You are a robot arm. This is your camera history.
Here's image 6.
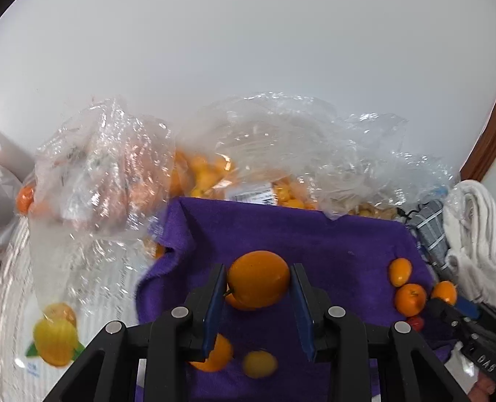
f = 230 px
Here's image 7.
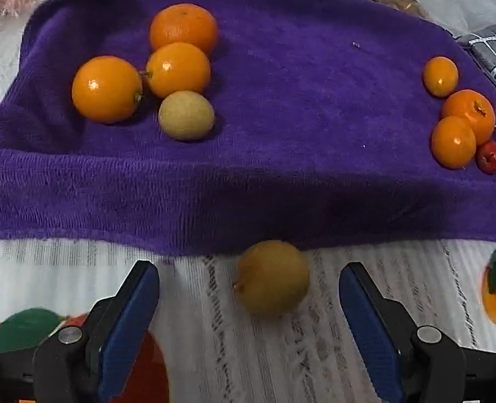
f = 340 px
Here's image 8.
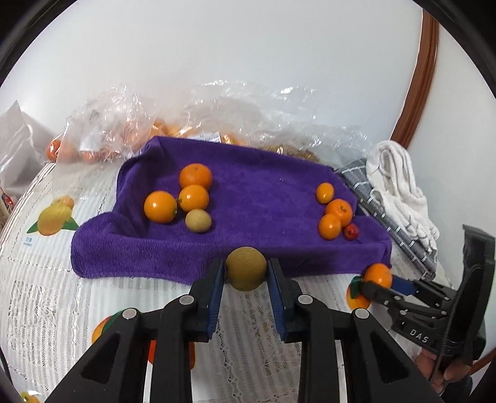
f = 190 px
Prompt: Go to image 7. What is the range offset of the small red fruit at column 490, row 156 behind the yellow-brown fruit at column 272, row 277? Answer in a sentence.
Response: The extra depth of the small red fruit at column 490, row 156 over the yellow-brown fruit at column 272, row 277 is 3.2 inches.

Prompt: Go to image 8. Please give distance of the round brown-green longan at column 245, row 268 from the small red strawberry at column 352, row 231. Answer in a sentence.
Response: Measured point to point, the round brown-green longan at column 245, row 268 and the small red strawberry at column 352, row 231 are 7.8 inches apart.

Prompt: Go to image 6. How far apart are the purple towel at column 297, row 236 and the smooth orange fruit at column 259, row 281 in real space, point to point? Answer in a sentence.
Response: The segment joining the purple towel at column 297, row 236 and the smooth orange fruit at column 259, row 281 has a length of 6.3 inches.

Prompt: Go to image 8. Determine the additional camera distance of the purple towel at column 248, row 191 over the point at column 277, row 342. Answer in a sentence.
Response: Relative to the camera, the purple towel at column 248, row 191 is deeper than the point at column 277, row 342 by 5.3 inches.

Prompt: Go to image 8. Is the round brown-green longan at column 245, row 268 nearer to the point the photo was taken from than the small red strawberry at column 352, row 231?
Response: Yes.

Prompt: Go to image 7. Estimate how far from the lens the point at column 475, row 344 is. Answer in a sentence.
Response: The point at column 475, row 344 is at a depth of 5.3 inches.

